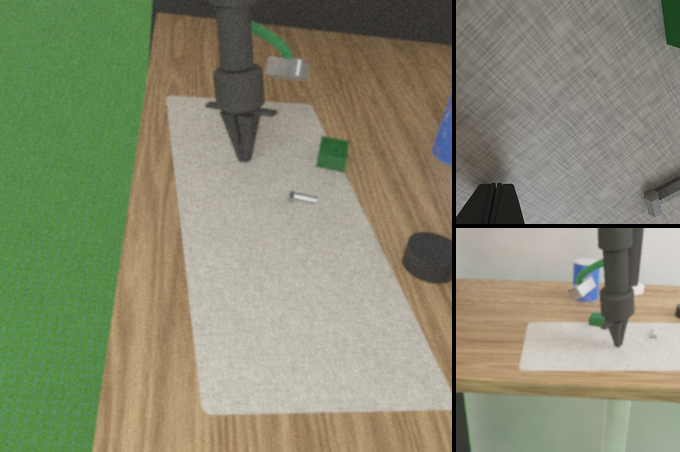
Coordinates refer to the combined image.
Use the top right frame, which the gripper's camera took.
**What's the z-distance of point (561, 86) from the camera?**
approx. 104 mm

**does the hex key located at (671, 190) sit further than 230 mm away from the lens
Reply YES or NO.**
NO

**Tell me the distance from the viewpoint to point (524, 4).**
approx. 86 mm

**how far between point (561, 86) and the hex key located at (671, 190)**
approx. 96 mm

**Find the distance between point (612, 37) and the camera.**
approx. 103 mm

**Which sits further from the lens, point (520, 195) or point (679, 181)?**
point (679, 181)

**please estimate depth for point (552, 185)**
approx. 128 mm

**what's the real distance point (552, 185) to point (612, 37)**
approx. 76 mm

